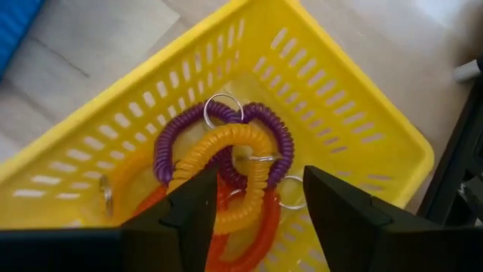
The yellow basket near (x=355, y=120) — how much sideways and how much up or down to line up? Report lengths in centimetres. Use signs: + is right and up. [+4.9, +1.9]
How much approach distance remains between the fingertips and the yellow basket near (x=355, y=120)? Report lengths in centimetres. 2.5
